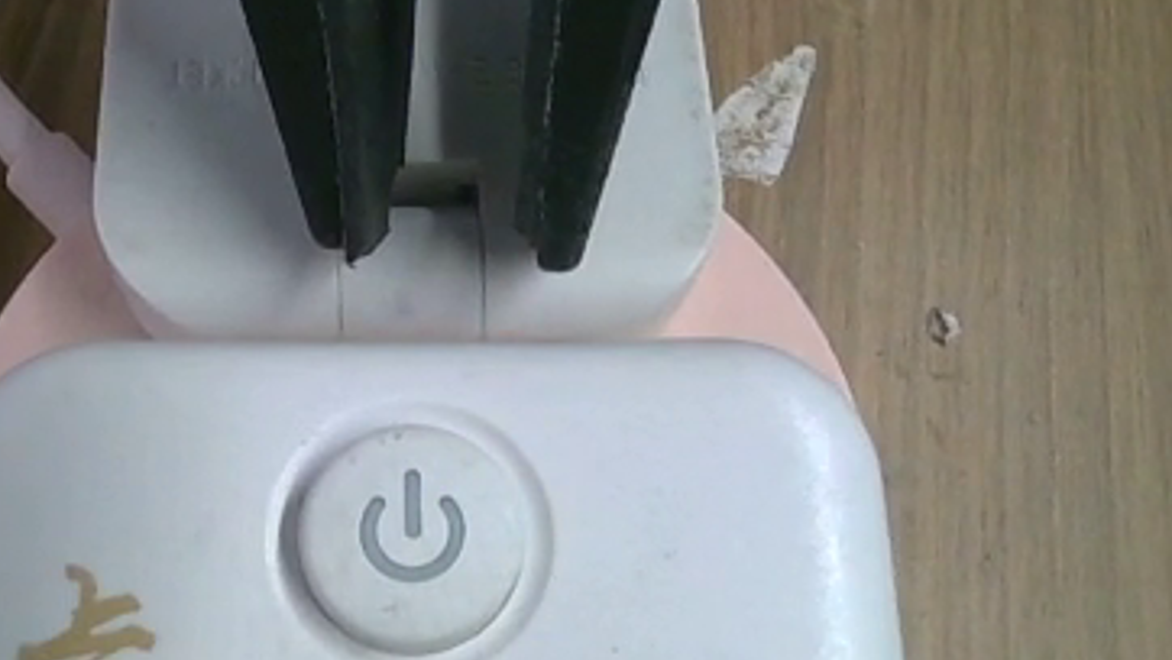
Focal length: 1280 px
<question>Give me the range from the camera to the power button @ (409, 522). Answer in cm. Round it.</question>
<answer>7cm.</answer>
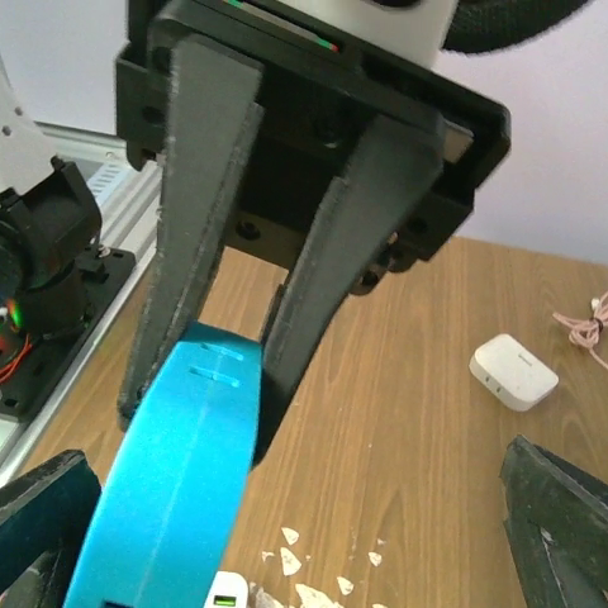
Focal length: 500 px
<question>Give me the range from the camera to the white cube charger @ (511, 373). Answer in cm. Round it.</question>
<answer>43cm.</answer>
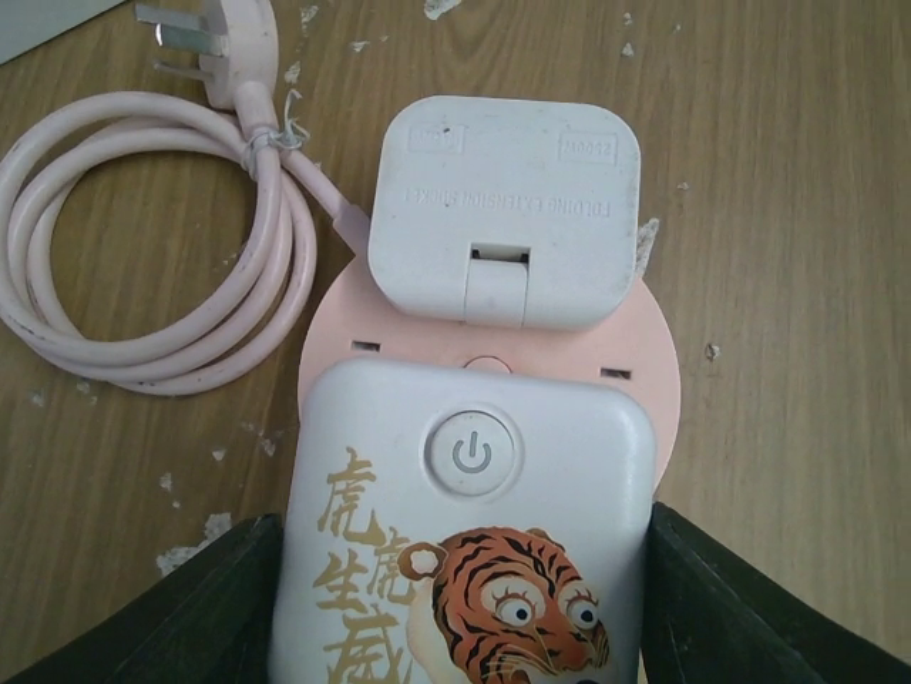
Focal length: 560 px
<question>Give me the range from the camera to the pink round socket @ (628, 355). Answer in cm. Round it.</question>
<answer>15cm.</answer>
